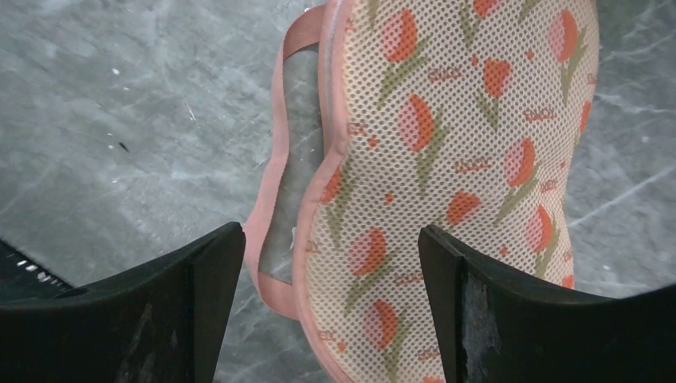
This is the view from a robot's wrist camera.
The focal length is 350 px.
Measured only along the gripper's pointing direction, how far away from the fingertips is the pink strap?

0.015 metres.

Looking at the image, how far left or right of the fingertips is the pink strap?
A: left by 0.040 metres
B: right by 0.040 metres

A: left by 0.040 metres

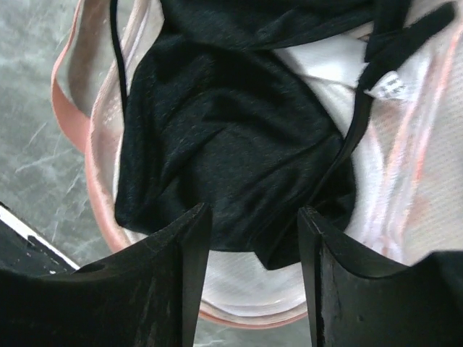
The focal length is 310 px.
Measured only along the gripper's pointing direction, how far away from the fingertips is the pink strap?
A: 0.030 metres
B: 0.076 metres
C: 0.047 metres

B: 0.076 metres

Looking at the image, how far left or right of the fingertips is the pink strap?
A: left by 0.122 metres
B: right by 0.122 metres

A: left by 0.122 metres

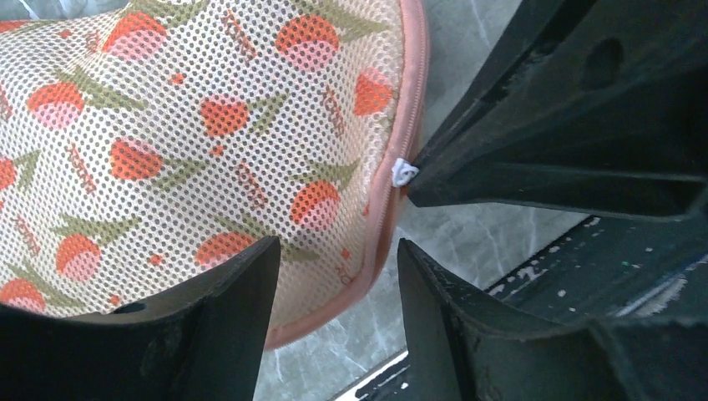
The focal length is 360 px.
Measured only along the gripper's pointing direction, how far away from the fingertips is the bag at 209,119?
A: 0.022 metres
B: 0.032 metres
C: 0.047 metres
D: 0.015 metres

C: 0.047 metres

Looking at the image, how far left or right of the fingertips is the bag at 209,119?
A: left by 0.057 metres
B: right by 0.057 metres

A: left by 0.057 metres

